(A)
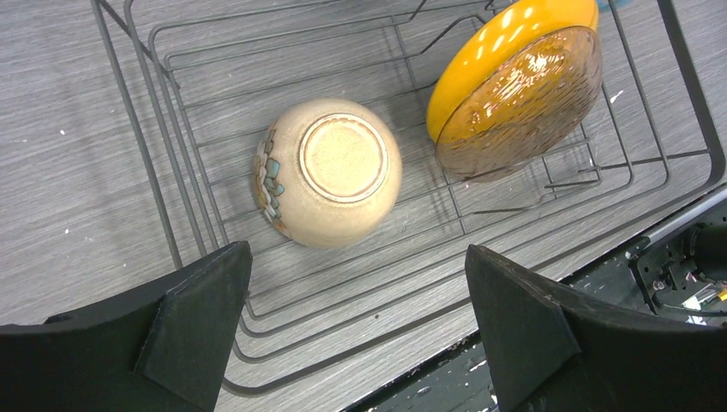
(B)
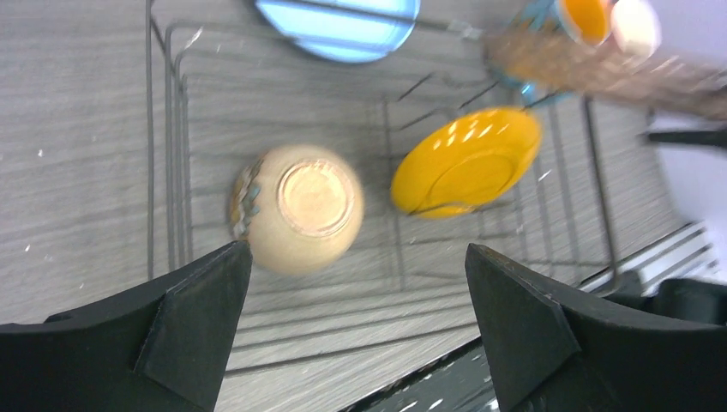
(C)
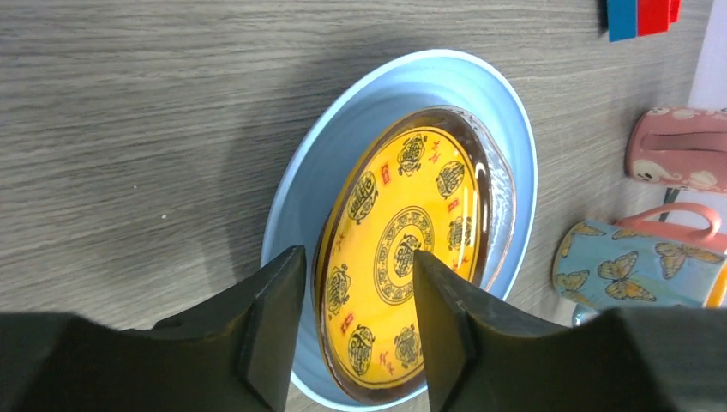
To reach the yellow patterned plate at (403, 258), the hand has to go right.
